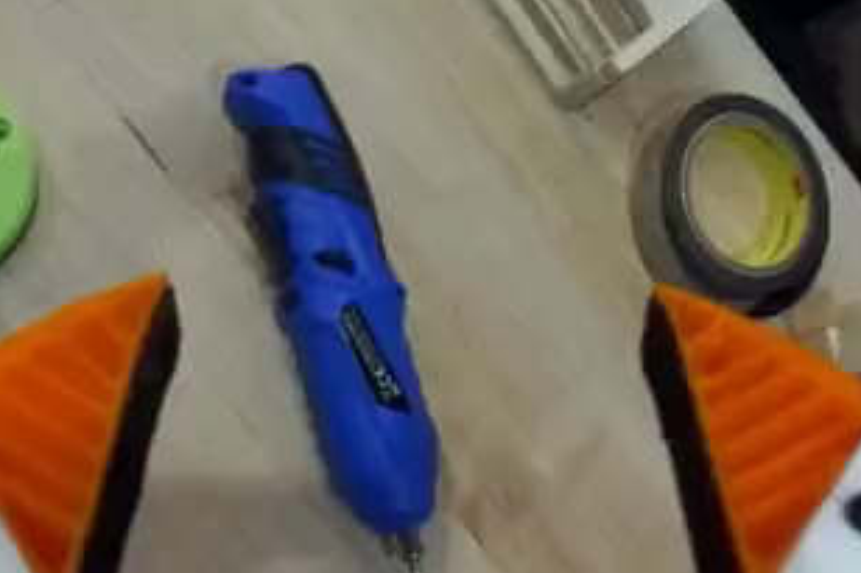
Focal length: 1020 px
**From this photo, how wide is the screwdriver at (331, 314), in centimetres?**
approx. 5.3 cm

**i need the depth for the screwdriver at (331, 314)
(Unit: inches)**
approx. 16.3 in

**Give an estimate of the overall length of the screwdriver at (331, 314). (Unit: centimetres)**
approx. 22.6 cm

